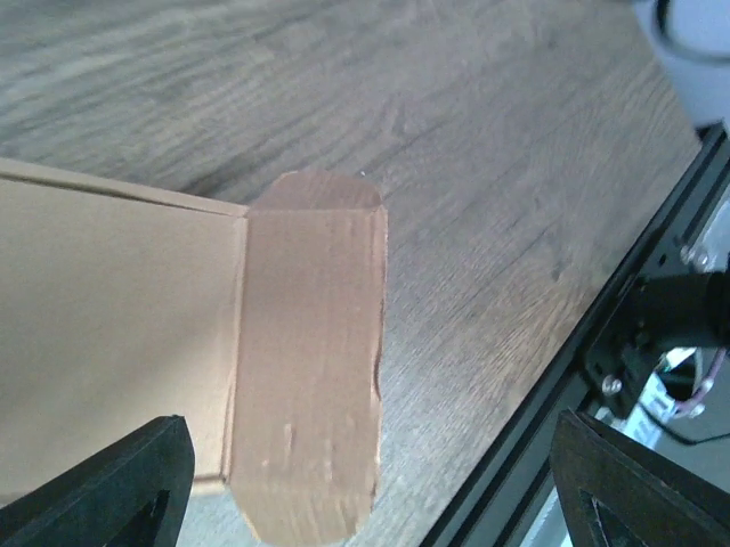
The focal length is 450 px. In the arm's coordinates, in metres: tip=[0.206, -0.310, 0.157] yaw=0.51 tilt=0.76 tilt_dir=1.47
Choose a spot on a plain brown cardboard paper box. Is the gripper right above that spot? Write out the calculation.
Plain brown cardboard paper box: pixel (153, 302)
Where the gripper would land: (264, 402)
Gap right in the picture ≈ -0.040 m
Gap up in the picture ≈ 0.036 m
Picture right, in the arm's axes = (cos(yaw), sin(yaw)) = (cos(0.51), sin(0.51)) = (0.873, 0.488)
Picture up, in the arm's axes = (-sin(yaw), cos(yaw)) = (-0.488, 0.873)
Move = gap right * picture right + gap up * picture up = -0.040 * (0.873, 0.488) + 0.036 * (-0.488, 0.873) = (-0.052, 0.012) m
New position = tip + move = (0.206, -0.310) + (-0.052, 0.012) = (0.154, -0.298) m
Distance to move = sqrt((-0.052)^2 + 0.012^2) = 0.053 m
Lined up (within 0.02 m)? 0.053 >= 0.02, so no
